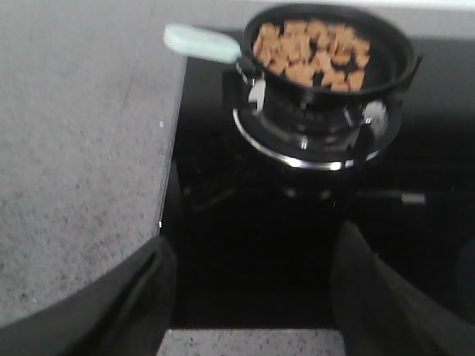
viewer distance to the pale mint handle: 12 inches
